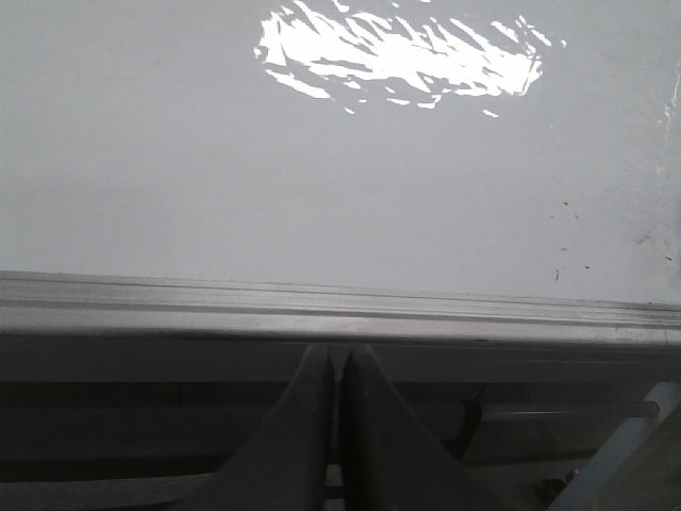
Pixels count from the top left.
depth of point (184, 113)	186 millimetres.
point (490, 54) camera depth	221 millimetres.
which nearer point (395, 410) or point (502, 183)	Point (395, 410).
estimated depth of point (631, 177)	232 millimetres.
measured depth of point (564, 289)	217 millimetres.
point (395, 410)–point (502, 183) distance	150 millimetres.
